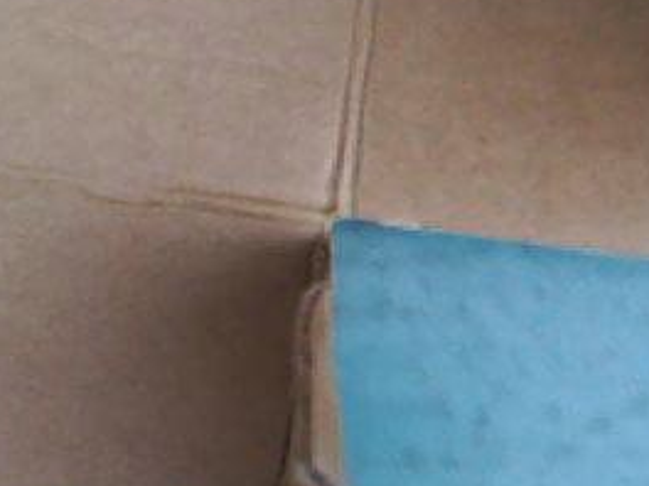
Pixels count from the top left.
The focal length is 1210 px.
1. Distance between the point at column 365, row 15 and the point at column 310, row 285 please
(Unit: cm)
approx. 4.2 cm
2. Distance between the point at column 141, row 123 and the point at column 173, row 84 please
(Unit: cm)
approx. 0.7 cm
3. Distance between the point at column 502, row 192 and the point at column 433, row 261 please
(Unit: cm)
approx. 1.6 cm
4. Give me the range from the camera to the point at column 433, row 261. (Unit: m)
approx. 0.186 m
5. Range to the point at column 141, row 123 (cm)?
approx. 17.9 cm
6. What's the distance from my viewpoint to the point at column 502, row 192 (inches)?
approx. 7.5 in
